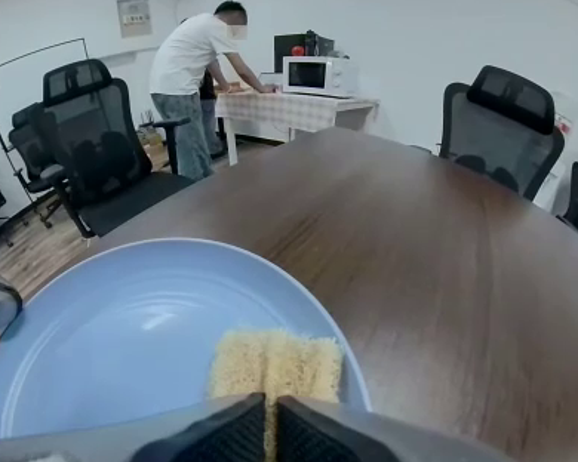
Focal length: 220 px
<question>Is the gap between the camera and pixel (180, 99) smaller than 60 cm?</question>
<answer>no</answer>
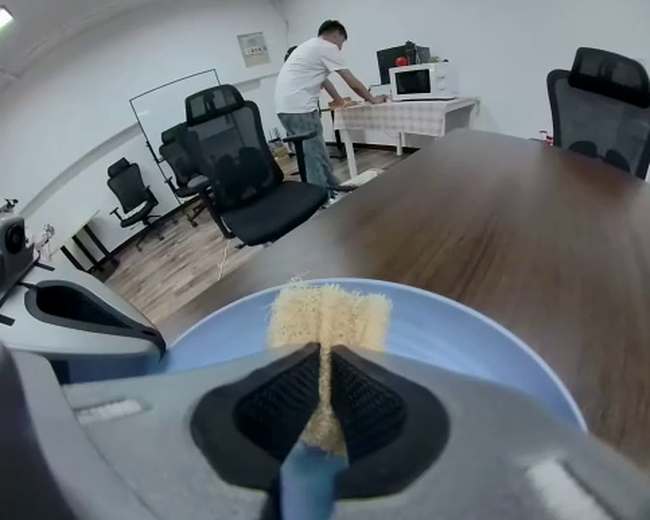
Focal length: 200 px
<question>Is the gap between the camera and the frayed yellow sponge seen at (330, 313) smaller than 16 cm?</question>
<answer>yes</answer>
